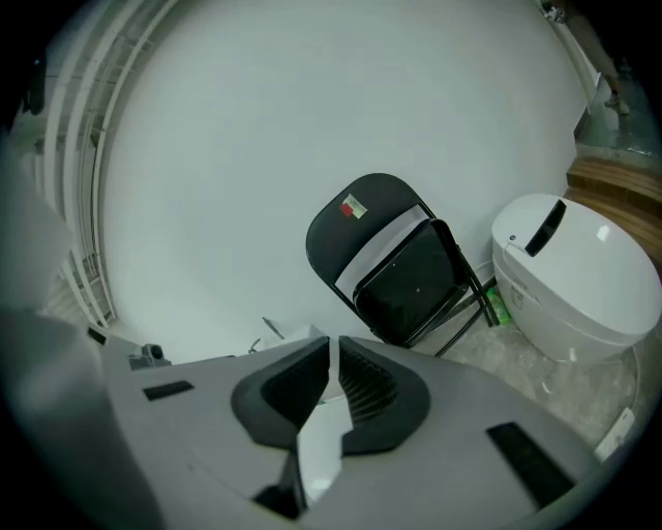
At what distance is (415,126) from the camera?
0.424m

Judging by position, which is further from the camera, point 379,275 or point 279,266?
point 279,266

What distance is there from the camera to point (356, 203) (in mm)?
492

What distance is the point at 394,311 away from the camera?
549 mm

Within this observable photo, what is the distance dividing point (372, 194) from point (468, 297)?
2.716 feet

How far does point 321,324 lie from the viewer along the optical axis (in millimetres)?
839

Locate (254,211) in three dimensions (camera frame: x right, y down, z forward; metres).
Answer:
(-0.315, -0.201, 0.586)

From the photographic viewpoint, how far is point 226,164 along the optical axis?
0.499 m

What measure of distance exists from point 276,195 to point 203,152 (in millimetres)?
401

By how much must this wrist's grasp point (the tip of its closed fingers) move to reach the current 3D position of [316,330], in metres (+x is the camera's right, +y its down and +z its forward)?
(-0.049, 0.190, 0.409)

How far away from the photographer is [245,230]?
62.0cm

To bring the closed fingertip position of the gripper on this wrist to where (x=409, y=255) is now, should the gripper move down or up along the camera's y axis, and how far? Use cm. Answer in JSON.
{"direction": "up", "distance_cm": 7.2}

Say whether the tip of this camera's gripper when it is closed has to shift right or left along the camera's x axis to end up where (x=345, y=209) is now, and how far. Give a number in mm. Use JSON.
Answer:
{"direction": "right", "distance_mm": 53}

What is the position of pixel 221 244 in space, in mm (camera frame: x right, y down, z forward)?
(-523, -76, 651)

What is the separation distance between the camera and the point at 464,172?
472 mm

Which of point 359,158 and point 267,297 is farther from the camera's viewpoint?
point 267,297

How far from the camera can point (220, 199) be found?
561mm

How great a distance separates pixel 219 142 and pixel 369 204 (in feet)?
2.121

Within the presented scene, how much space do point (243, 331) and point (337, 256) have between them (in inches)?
33.10

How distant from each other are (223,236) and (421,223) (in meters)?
0.805

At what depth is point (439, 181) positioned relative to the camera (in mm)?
503

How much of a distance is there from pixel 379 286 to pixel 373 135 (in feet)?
1.724

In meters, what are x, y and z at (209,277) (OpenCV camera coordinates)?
(-0.678, 0.095, 0.734)

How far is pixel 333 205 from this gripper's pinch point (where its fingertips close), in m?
0.456

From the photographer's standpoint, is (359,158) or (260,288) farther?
(260,288)
